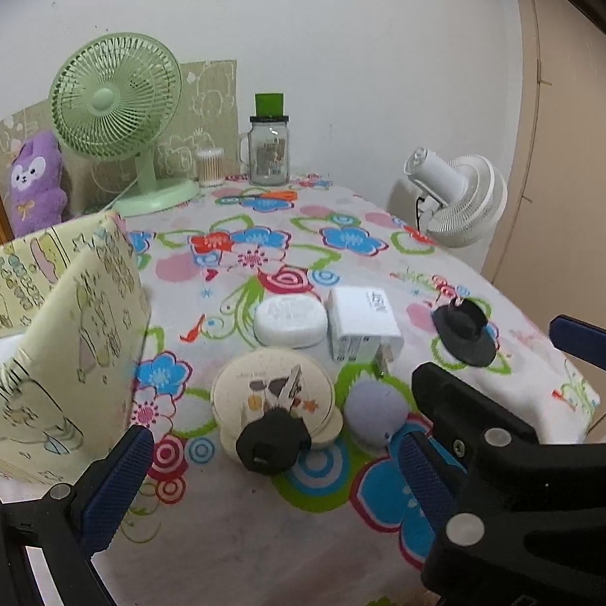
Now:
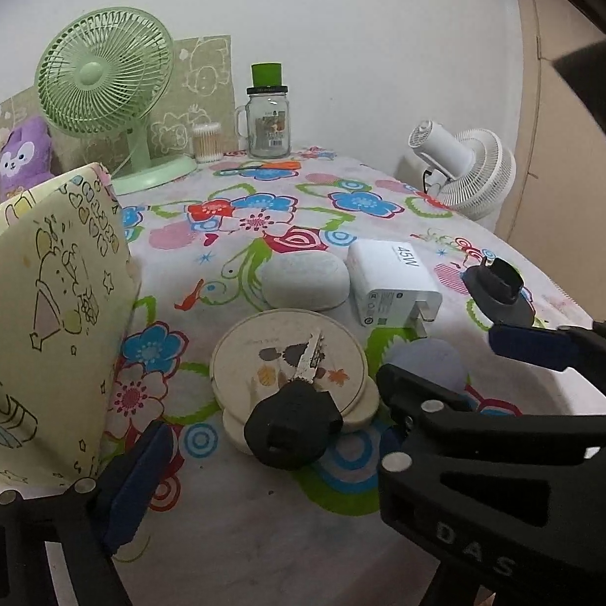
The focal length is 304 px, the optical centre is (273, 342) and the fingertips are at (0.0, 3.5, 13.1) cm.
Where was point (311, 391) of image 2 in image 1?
[288, 417]
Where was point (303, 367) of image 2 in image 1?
[283, 397]
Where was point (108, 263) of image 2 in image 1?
[126, 302]
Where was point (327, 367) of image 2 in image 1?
[302, 398]
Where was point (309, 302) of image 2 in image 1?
[293, 340]
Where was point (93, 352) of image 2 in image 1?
[117, 379]
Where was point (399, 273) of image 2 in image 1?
[369, 319]
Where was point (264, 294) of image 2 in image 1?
[255, 331]
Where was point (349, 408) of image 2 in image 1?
[317, 431]
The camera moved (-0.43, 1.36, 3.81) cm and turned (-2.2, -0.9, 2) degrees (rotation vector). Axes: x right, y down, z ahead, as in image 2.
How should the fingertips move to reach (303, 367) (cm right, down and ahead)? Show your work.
Same point in image 1: (283, 397)
Lens distortion: small
Corrected for the turn = (283, 397) rotated by (2.2, 0.9, -2) degrees = (289, 385)
Shift in y = 385 − 367 = 18 px
Pixels from centre = 385 − 342 = 43 px
Depth = (focal length × move down − pixels from centre × move ahead) / shift = (304 × 1.36 − 43 × 3.81) / 18 = (413.44 − 163.83) / 18 = 249.61 / 18 = 13.9 cm
Right of the camera = (x − centre x) × depth / focal length = (303 − 273) × 13.9 / 304 = 1.4 cm
Down from the camera = (y − centre y) × depth / focal length = (367 − 342) × 13.9 / 304 = 1.1 cm
Offset = (right, down, depth) − fingertips = (1.4, 1.1, 13.9) − (0.0, 3.5, 13.1) = (1.4, -2.4, 0.8) cm
If I closed now, would that point be between the fingertips? no
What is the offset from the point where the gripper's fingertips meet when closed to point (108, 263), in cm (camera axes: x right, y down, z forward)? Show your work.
Same point in image 1: (126, 302)
Lens distortion: too large to triangulate
Depth by eye ≈ 14.5 cm
Right of the camera ≈ -9.1 cm
Down from the camera ≈ -4.4 cm
Offset = (right, down, depth) − fingertips = (-9.1, -4.4, 14.5) − (0.0, 3.5, 13.1) = (-9.1, -7.9, 1.4) cm
If I closed now, would that point be between the fingertips? no
